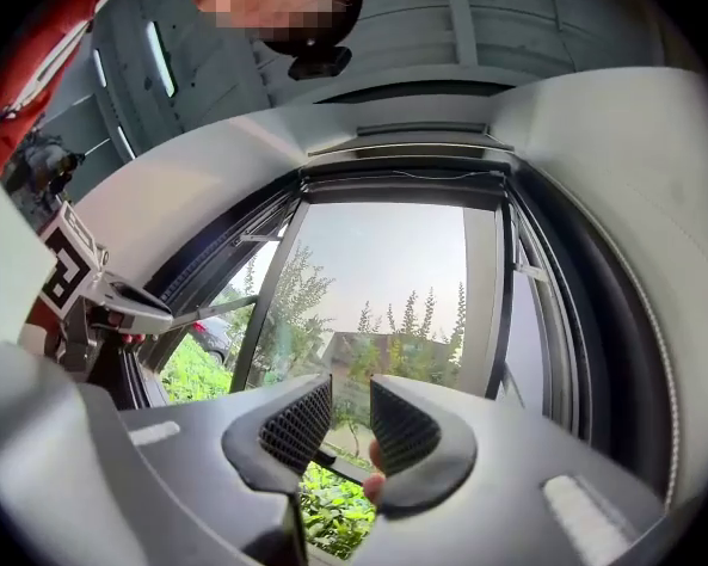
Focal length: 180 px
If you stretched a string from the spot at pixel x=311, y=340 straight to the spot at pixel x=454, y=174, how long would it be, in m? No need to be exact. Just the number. 0.61
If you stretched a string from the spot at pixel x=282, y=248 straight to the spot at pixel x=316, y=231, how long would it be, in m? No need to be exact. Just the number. 0.14
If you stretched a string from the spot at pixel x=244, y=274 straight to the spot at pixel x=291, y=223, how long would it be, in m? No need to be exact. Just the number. 0.24
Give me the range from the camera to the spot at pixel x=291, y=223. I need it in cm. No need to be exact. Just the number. 61
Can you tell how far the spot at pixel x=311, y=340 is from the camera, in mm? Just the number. 492
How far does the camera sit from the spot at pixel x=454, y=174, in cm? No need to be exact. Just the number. 42
